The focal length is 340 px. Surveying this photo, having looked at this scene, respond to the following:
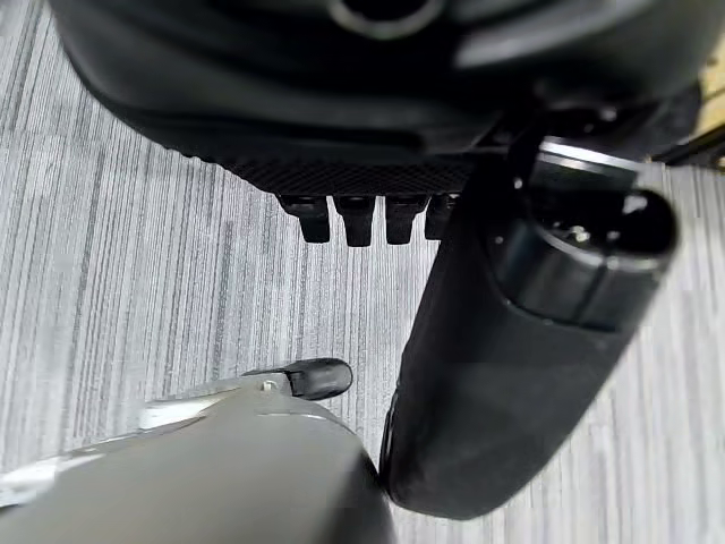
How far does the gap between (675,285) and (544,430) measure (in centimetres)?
100.7

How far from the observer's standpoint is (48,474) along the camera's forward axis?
0.231ft

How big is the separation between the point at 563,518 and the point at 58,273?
3.315 feet

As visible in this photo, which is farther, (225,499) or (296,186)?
(225,499)

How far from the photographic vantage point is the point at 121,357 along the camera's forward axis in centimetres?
55.5

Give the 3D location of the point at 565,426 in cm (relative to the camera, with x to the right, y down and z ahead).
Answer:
(3.2, 2.5, 6.1)

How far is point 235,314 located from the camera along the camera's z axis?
1.962 feet

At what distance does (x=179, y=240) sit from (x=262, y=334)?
218mm

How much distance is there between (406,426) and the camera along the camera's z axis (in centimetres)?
7.4

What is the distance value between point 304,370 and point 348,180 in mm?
540

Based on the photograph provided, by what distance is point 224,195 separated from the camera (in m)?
0.623

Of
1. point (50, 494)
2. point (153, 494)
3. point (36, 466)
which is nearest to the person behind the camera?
point (153, 494)

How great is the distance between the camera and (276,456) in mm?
101

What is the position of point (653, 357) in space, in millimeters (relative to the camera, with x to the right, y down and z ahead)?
(607, 164, 774)

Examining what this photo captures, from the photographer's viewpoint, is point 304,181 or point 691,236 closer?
point 304,181

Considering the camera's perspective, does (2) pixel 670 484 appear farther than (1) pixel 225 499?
Yes

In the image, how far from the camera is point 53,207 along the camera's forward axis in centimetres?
56.4

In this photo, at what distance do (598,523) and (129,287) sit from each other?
98.5 cm

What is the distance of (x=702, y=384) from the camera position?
31.23 inches

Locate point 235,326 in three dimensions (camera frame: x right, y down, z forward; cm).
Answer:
(-25.6, 7.4, 59.5)

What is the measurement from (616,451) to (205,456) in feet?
2.838

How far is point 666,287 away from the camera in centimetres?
80.9

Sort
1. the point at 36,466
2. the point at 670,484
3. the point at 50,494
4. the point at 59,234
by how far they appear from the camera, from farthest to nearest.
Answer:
the point at 670,484
the point at 59,234
the point at 36,466
the point at 50,494
